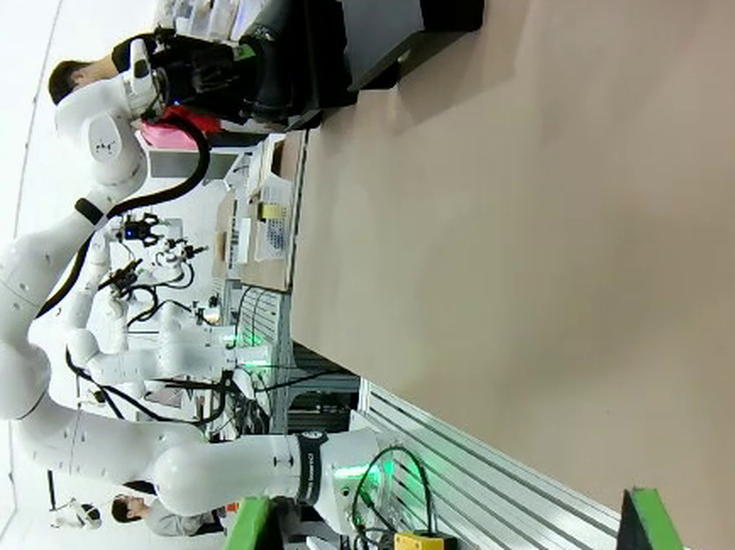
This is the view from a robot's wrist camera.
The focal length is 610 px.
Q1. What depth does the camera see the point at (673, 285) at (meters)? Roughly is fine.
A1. ~0.3 metres.

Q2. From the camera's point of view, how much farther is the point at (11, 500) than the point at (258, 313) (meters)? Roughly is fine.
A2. ~1.6 metres.

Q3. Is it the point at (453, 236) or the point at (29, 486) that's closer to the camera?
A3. The point at (453, 236).

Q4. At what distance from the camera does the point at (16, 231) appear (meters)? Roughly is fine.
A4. ~4.4 metres.

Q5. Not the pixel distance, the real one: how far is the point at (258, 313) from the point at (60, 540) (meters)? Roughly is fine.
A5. ~3.0 metres.

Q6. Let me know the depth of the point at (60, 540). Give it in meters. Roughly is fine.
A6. ~3.9 metres.

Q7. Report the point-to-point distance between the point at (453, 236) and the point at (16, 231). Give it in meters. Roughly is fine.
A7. ~4.8 metres.

